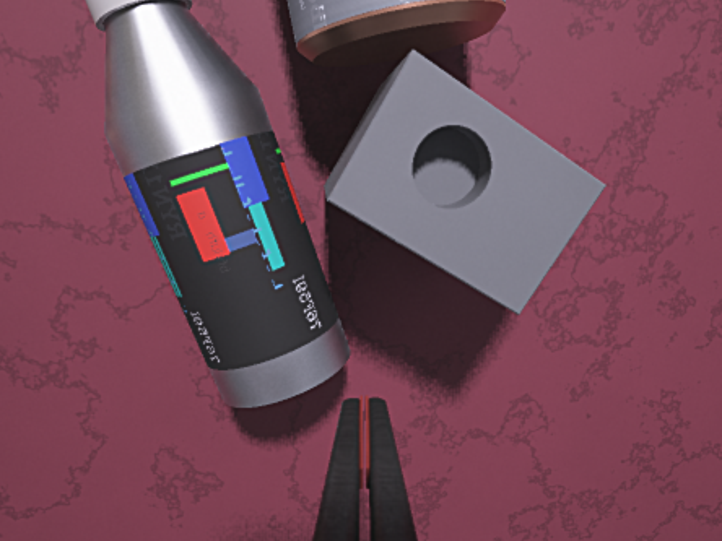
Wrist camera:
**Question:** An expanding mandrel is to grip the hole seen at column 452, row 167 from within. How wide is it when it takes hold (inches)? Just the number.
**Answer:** 0.8

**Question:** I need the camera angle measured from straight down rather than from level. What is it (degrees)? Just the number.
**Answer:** 12

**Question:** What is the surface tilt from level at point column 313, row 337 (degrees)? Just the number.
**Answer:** 40

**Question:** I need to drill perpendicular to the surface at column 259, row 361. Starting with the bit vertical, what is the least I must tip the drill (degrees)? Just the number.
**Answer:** 6

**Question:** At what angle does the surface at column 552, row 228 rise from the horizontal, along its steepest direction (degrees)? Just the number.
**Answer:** 0

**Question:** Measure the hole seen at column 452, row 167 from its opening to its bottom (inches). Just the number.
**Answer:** 0.5

